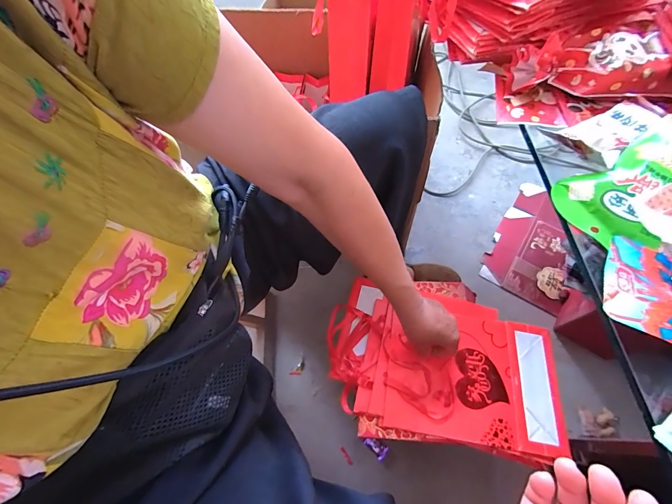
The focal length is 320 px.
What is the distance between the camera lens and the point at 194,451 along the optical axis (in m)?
0.273

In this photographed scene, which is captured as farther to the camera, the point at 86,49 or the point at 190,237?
the point at 190,237

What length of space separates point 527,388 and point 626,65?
44.5 centimetres

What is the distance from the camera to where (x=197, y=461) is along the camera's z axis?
0.878 feet

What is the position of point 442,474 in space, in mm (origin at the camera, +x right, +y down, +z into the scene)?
(201, 421, 596)

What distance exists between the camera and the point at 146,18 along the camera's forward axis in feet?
0.532

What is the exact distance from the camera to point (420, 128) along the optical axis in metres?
0.410

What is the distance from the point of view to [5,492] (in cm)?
18.1

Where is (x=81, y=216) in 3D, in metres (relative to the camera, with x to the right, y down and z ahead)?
(-0.154, -0.021, 0.191)

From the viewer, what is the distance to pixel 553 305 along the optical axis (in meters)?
0.775

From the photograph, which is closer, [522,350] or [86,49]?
[86,49]

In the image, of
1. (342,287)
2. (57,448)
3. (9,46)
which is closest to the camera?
(9,46)

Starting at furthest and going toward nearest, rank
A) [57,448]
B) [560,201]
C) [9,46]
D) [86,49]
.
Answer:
[560,201] → [57,448] → [86,49] → [9,46]

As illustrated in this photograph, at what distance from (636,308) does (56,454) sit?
433 mm

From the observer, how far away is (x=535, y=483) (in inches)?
9.01

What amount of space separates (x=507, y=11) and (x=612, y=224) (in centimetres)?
30.1

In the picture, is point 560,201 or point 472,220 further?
point 472,220

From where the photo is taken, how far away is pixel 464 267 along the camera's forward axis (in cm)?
83.6

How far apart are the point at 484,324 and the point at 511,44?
1.379ft

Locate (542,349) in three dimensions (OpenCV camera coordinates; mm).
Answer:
(340, 161, 521)

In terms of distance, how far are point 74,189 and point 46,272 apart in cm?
5.4

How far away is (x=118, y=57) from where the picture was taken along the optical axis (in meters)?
0.171

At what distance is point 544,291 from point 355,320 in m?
0.537
